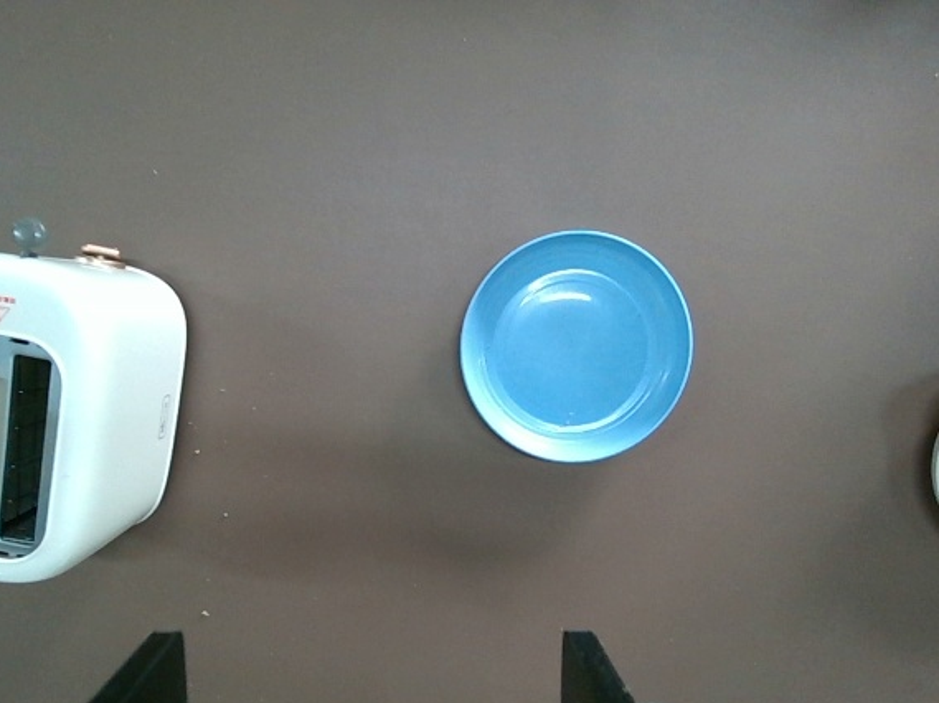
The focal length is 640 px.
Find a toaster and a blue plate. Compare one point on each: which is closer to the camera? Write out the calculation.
Toaster: at (83, 415), depth ≈ 41.9 cm
Blue plate: at (576, 345), depth ≈ 56.2 cm
Compare the depths: 41.9 < 56.2
Closer: toaster
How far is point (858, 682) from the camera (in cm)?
61.5
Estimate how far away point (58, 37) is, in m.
0.536
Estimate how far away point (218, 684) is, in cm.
62.0
